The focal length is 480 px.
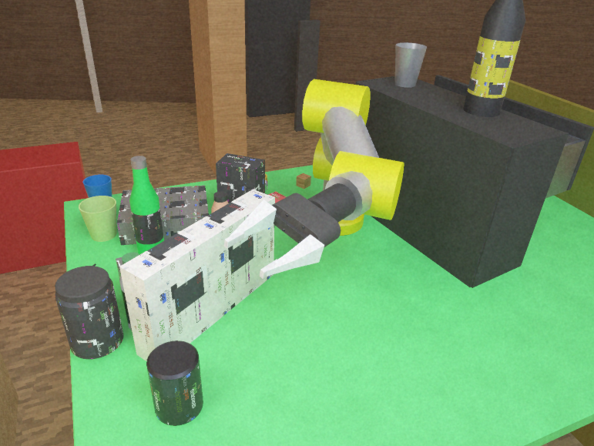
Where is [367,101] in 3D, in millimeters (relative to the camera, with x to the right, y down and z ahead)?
(143, -249, 980)

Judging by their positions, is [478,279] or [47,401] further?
[47,401]

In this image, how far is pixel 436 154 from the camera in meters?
1.018

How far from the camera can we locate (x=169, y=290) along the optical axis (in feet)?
2.503

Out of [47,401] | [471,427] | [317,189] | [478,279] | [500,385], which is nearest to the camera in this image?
[471,427]

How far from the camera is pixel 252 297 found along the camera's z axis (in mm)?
974

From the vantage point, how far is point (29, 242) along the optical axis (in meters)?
2.036

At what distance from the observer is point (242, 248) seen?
0.900 metres

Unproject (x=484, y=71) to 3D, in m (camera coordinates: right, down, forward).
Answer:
(0.376, -0.304, 0.959)

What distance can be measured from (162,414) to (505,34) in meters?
0.900

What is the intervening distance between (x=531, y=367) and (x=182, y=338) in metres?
0.619

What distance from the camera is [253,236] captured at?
92.1 cm

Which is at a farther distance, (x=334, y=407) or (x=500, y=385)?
(x=500, y=385)

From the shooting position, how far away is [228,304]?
925 mm

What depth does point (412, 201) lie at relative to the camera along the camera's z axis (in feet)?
3.665

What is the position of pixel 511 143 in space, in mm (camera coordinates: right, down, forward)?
(392, -145, 877)

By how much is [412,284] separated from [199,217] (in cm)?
50.4

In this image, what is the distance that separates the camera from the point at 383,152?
45.77 inches

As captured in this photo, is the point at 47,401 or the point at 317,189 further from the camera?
the point at 47,401

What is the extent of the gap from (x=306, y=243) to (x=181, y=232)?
0.800 feet

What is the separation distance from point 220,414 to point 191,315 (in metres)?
0.178

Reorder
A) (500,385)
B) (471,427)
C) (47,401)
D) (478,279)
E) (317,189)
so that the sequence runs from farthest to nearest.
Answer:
1. (47,401)
2. (317,189)
3. (478,279)
4. (500,385)
5. (471,427)

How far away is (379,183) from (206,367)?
0.430 m
